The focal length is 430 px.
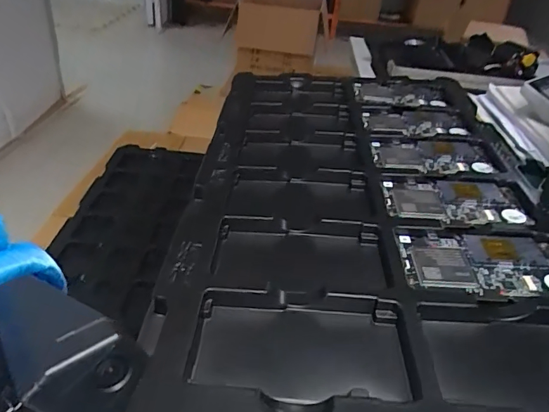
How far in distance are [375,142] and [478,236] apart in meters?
0.172

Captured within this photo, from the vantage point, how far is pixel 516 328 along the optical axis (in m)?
0.294

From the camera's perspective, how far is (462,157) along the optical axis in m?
0.468

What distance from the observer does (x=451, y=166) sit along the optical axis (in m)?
0.455

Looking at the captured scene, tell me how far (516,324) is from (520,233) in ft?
0.331

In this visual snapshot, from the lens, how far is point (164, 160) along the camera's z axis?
103.2 cm

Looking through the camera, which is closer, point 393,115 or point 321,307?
point 321,307

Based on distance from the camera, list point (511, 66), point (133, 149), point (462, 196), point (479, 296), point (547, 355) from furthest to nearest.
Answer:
1. point (133, 149)
2. point (511, 66)
3. point (462, 196)
4. point (479, 296)
5. point (547, 355)

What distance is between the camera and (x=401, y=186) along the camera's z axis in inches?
16.65

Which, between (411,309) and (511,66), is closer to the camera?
(411,309)

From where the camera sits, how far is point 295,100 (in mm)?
661

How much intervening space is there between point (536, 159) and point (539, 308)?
0.282m

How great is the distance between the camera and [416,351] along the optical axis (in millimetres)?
289

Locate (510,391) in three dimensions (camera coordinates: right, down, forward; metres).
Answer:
(0.143, 0.113, 0.263)

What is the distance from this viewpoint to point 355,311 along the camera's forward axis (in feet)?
0.979

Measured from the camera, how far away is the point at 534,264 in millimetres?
336

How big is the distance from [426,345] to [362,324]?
0.044 meters

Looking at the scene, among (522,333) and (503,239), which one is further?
(503,239)

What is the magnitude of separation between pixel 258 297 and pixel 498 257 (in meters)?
0.193

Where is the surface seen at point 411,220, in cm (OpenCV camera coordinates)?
(11.8, 1.2, 37.3)

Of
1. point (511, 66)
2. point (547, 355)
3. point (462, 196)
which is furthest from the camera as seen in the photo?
point (511, 66)

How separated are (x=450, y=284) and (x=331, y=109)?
320 mm

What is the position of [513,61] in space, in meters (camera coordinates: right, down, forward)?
(0.409, -0.248, 0.742)
